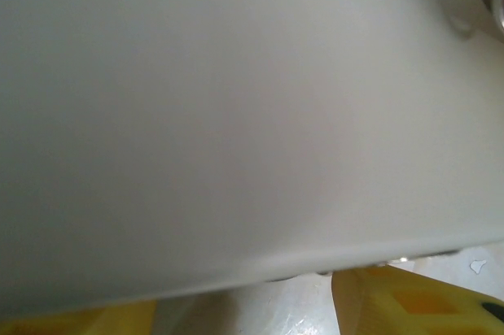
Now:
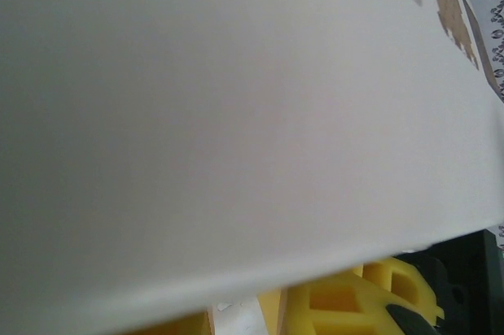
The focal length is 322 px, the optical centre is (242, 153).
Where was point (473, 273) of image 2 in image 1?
out of view
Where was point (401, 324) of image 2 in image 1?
on the gripper
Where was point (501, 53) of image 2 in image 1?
out of view
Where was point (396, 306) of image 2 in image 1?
on the gripper
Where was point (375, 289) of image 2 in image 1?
on the gripper
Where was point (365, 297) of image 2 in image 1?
on the gripper
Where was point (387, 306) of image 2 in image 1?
on the gripper
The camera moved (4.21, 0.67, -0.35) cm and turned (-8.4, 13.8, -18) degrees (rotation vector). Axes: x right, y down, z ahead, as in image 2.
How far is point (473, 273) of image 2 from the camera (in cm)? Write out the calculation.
Same point in image 1: out of view, so can't triangulate
Depth ≈ 13.0 cm
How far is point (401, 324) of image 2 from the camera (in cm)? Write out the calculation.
Same point in image 1: it moves with the camera, so can't triangulate
Depth ≈ 5.7 cm
